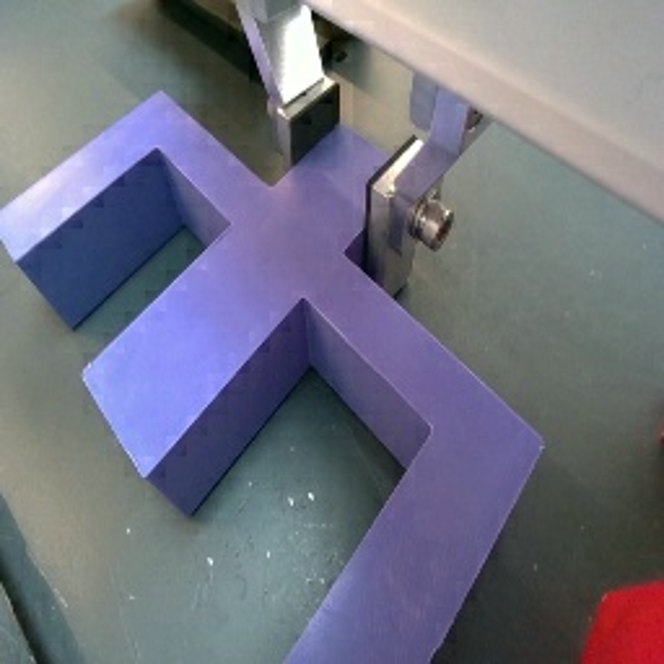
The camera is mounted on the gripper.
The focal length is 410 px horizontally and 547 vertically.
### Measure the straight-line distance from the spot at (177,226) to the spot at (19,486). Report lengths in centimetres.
around 9.0 centimetres

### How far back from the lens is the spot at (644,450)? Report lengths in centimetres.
around 12.2 centimetres

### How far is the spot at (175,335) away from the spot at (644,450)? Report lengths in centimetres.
around 14.3 centimetres

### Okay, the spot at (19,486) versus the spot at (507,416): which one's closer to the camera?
the spot at (507,416)

